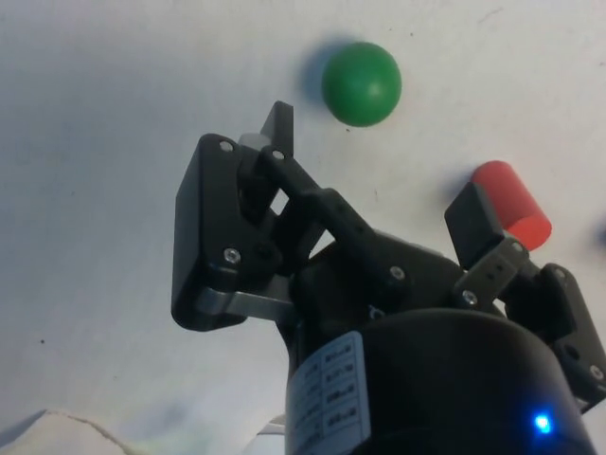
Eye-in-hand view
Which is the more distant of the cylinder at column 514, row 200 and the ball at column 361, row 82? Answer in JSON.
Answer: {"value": "cylinder"}
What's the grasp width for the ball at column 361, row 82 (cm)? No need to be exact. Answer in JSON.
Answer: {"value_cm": 4}
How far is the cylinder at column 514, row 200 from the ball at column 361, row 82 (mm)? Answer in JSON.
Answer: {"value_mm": 126}
